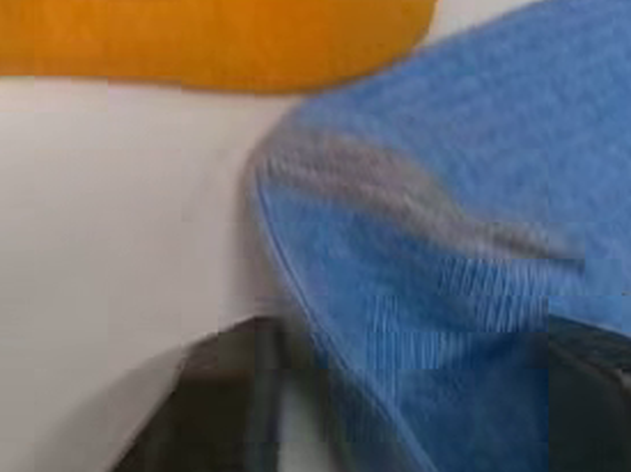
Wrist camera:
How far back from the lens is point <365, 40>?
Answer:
11.9 centimetres
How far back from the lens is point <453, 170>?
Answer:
11.1 centimetres
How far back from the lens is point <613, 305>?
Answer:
11.4 centimetres
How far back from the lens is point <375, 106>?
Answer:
11.5 centimetres
